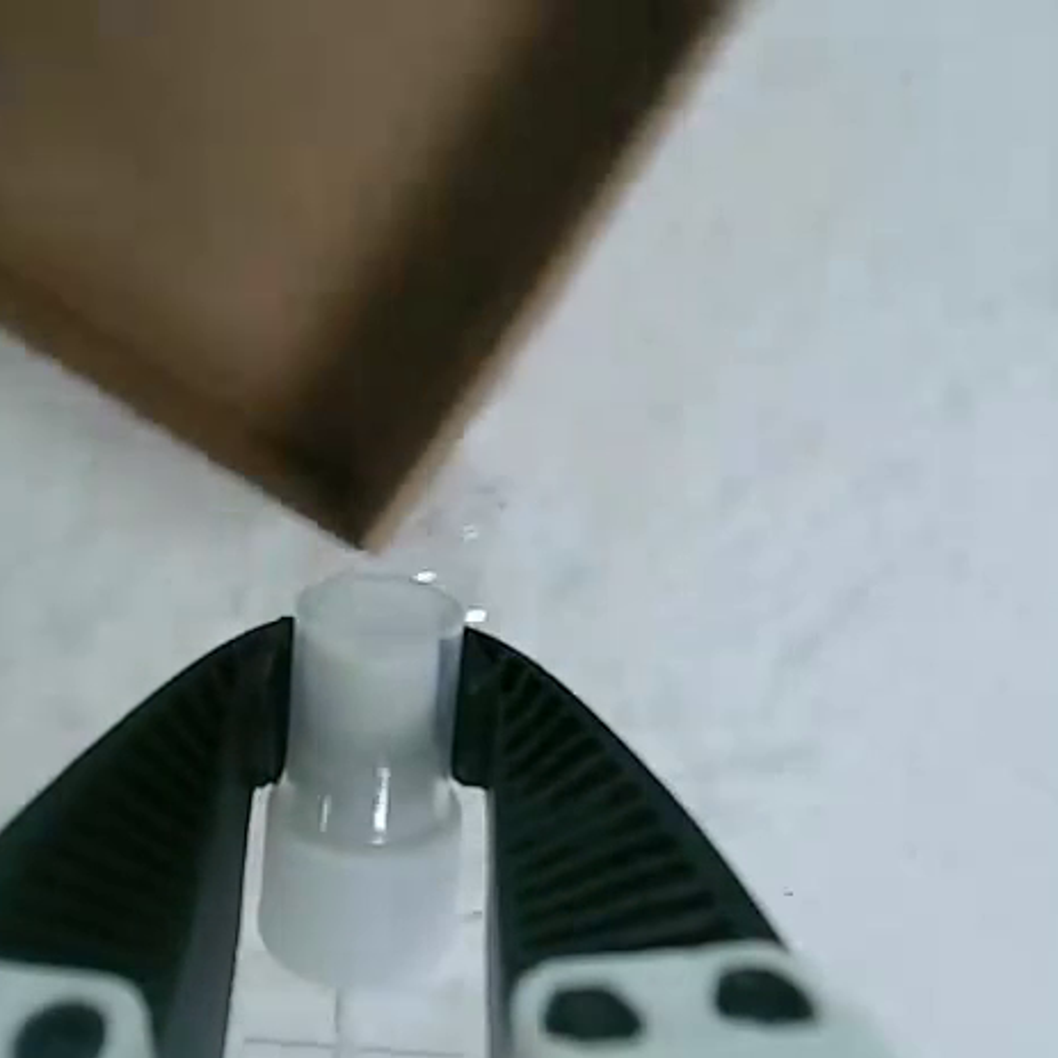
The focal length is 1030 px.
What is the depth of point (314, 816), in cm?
13.5
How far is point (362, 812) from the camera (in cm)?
13.4
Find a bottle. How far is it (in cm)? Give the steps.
Pixel: (369, 800)
Endpoints: (354, 988), (376, 573)
Size in pixels = sqrt((376 - 354)^2 + (988 - 573)^2) = 416 px
Physical size ≈ 5.8 cm
Distance = focal length * physical size / size in pixels = 1030 * 5.8 / 416 = 14.4 cm
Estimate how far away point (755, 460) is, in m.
0.25
